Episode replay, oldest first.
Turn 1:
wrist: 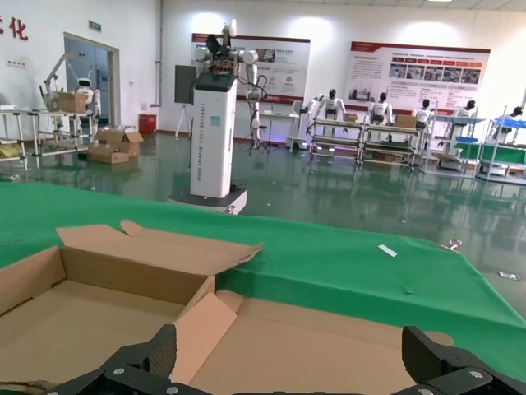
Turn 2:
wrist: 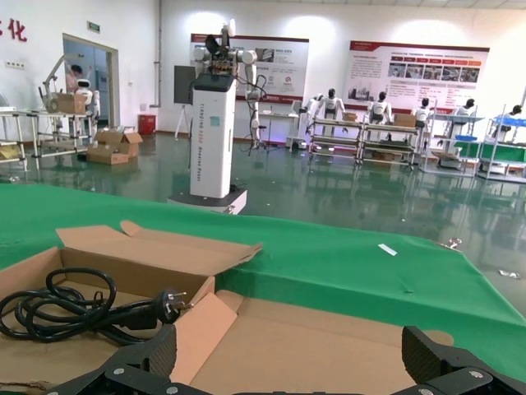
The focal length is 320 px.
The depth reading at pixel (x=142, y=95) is 21.9 feet.
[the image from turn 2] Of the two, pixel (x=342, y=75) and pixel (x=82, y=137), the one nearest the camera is pixel (x=82, y=137).
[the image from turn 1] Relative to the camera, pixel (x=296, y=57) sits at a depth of 20.3 feet.
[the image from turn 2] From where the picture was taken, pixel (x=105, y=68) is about 19.6 feet away.
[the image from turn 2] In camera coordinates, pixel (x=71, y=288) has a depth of 1.5 feet.
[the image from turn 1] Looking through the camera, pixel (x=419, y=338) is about 0.4 feet away.
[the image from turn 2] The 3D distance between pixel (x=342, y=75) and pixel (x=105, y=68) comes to 14.7 feet.
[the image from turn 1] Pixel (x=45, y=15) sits 15.5 feet from the camera.
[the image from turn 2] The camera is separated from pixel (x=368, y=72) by 19.7 feet.
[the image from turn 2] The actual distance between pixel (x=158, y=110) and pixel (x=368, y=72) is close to 14.3 feet.
